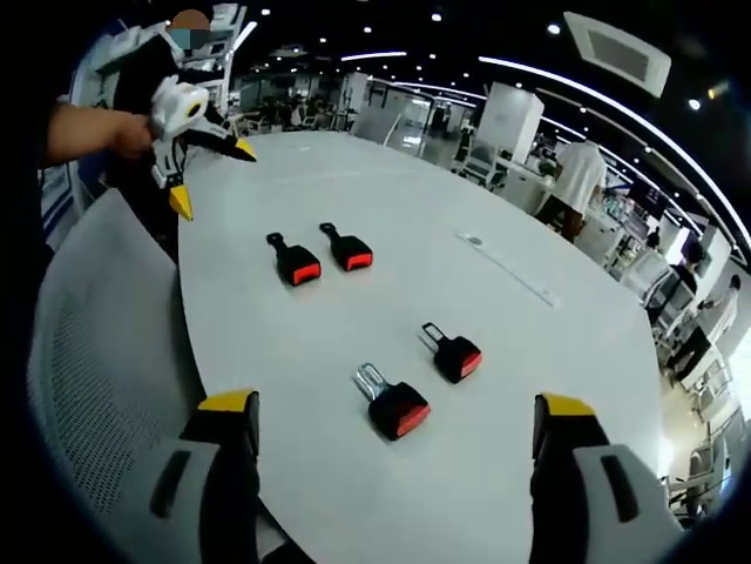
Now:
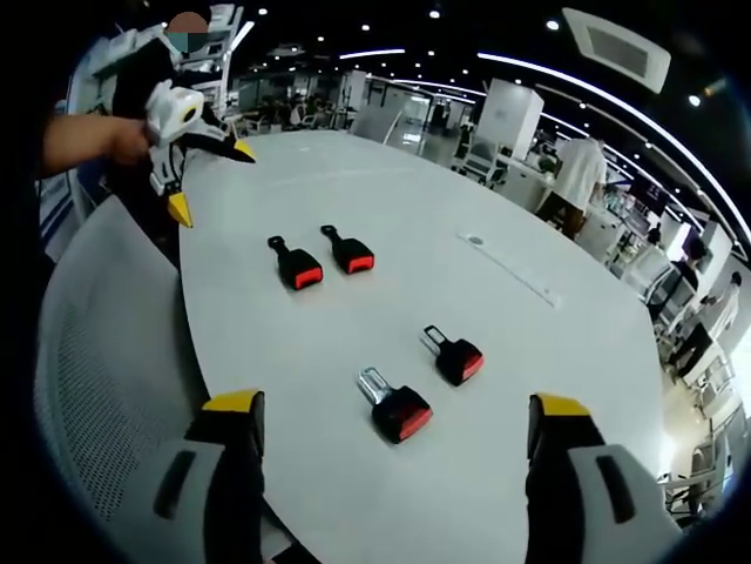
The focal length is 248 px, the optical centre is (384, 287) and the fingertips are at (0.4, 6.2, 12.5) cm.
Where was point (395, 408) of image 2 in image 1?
[392, 405]
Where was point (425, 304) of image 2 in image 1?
[423, 301]
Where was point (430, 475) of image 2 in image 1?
[429, 473]
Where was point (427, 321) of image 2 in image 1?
[425, 318]
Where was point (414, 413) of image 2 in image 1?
[412, 409]
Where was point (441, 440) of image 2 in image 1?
[439, 437]
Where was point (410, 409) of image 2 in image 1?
[407, 406]
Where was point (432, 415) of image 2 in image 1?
[430, 412]
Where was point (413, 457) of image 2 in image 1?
[410, 455]
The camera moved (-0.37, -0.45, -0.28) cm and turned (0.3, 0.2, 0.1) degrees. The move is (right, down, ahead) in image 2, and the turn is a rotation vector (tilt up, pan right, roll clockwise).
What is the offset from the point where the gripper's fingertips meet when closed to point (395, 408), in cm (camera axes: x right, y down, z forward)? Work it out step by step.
Same point in image 1: (392, 405)
Lens distortion: small
Corrected for the turn = (392, 405) rotated by (-0.3, -0.2, -0.1) degrees = (391, 407)
Parallax in x = 391 - 395 = -4 px, too small to triangulate
Depth ~ 22.2 cm
Right of the camera ~ 1.1 cm
Down from the camera ~ 11.9 cm
Offset = (right, down, depth) - fingertips = (1.1, 11.9, 22.2) - (0.4, 6.2, 12.5) = (0.7, 5.7, 9.7) cm
If I closed now, would that point be between the fingertips? no
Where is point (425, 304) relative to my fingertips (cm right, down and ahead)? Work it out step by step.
Same point in image 1: (423, 301)
Lens distortion: small
Corrected for the turn = (423, 301) rotated by (-0.3, -0.2, -0.1) degrees = (422, 302)
Parallax in x = 422 - 425 = -3 px, too small to triangulate
Depth ~ 37.2 cm
Right of the camera ~ 6.2 cm
Down from the camera ~ 2.7 cm
Offset = (right, down, depth) - fingertips = (6.2, 2.7, 37.2) - (0.4, 6.2, 12.5) = (5.8, -3.5, 24.7) cm
If I closed now, would that point be between the fingertips? no
